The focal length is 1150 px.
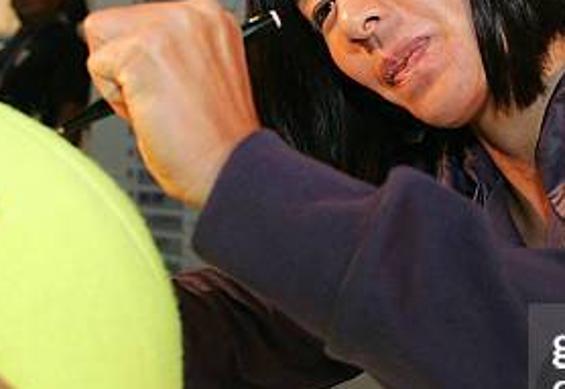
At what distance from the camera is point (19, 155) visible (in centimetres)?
59

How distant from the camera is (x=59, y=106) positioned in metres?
3.83

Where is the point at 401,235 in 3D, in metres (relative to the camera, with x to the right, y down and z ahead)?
(0.07, 0.02, 0.63)

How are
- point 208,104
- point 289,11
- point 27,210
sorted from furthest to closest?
1. point 289,11
2. point 208,104
3. point 27,210

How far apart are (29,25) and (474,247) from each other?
172 inches

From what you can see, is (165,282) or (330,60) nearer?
(165,282)

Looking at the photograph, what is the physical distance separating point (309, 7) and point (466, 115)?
22 centimetres

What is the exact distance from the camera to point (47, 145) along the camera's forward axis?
63cm

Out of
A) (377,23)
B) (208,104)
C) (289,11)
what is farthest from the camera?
(289,11)

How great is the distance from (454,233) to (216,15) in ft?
1.10

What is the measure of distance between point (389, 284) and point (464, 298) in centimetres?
4

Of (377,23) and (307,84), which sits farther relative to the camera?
(307,84)

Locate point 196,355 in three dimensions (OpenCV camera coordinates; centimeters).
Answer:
(-9, 16, 116)

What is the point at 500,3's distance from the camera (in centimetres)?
120

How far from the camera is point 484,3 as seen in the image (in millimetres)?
1200

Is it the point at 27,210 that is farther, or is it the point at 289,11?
the point at 289,11

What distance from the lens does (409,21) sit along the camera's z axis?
1.19 meters

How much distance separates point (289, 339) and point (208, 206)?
0.55 metres

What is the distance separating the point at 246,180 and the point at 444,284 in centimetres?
13

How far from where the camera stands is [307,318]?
2.12ft

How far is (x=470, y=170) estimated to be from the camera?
1.39 m

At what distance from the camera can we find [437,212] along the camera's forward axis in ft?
2.07

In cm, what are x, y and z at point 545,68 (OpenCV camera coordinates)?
(29, -14, 125)
